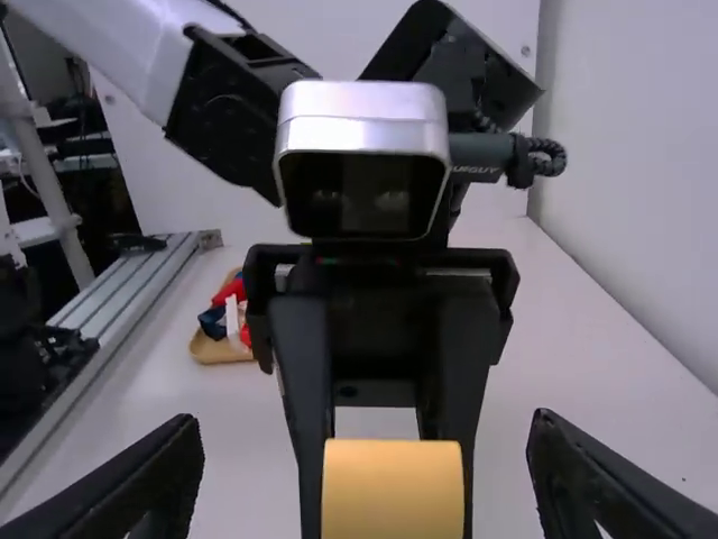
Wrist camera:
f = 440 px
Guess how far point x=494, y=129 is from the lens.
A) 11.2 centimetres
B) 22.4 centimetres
A
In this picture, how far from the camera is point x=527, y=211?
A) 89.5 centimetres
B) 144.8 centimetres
A
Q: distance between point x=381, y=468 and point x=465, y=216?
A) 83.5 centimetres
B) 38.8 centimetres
A
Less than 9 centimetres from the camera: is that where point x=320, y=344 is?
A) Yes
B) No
B
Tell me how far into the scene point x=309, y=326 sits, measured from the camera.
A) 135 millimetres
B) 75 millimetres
A
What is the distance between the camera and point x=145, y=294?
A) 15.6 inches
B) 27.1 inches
B
